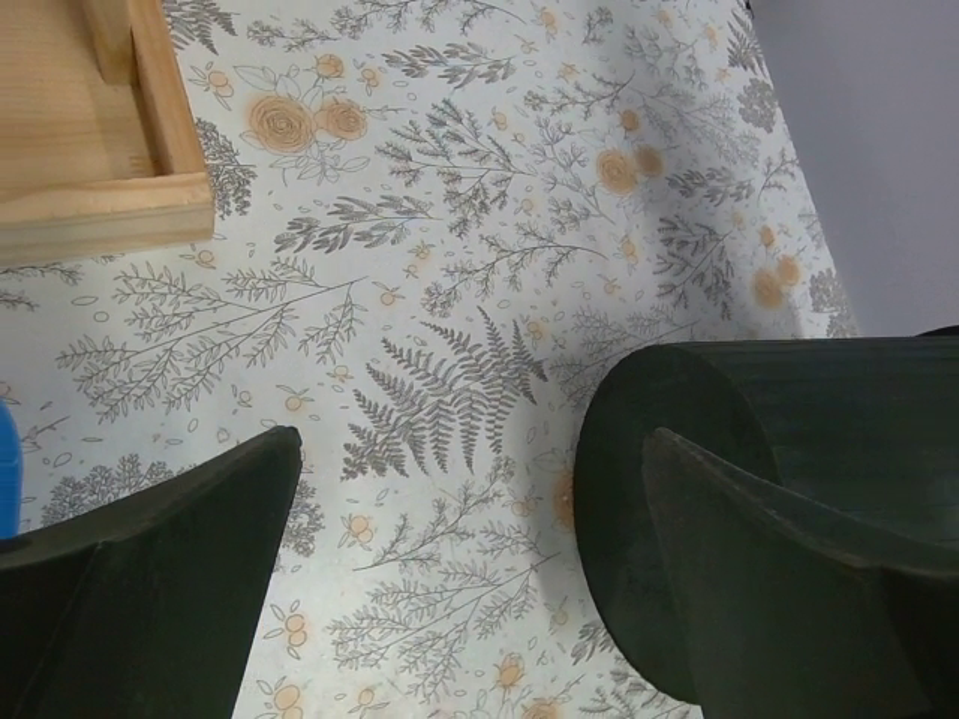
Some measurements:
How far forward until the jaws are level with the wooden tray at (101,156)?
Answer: 0.206 m from the fingertips.
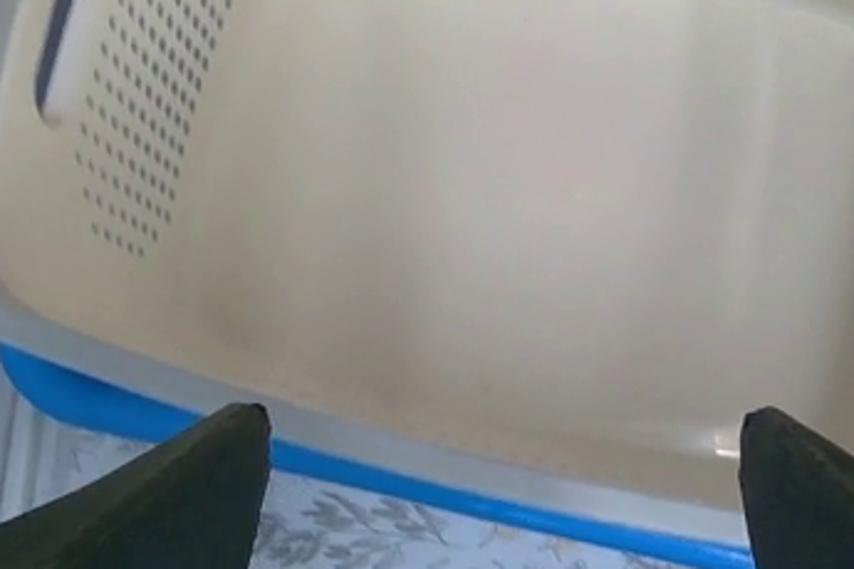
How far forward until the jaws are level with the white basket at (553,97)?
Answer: 0.295 m from the fingertips.
